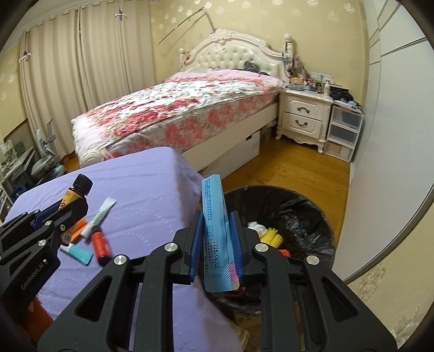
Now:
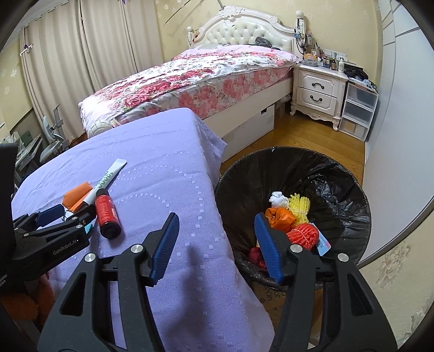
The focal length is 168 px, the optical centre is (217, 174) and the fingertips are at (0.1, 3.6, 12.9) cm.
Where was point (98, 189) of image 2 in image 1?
[93, 226]
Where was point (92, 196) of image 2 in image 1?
[88, 231]
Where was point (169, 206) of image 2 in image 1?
[150, 245]
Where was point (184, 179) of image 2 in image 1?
[162, 223]
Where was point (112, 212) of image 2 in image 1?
[105, 247]
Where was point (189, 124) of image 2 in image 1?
[170, 166]
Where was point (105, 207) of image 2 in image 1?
[100, 243]
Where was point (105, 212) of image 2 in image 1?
[101, 247]
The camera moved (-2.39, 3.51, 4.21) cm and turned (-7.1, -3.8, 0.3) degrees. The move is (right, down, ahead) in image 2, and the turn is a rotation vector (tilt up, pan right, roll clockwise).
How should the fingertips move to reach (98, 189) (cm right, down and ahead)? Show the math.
Same point in image 1: (93, 226)
Lens distortion: too large to triangulate
Depth by eye ≈ 18.4 cm
Right of the camera ≈ -16.2 cm
Down from the camera ≈ 2.0 cm
Offset = (right, down, depth) − fingertips = (-16.2, 2.0, 18.4) − (0.1, 3.6, 12.9) = (-16.3, -1.6, 5.5) cm
Is that point where the fingertips would close? no
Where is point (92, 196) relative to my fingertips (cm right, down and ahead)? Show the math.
Same point in image 1: (88, 231)
Lens distortion: too large to triangulate
Depth by eye ≈ 17.5 cm
Right of the camera ≈ -16.6 cm
Down from the camera ≈ 2.9 cm
Offset = (right, down, depth) − fingertips = (-16.6, 2.9, 17.5) − (0.1, 3.6, 12.9) = (-16.7, -0.7, 4.6) cm
Is that point where the fingertips would close? no
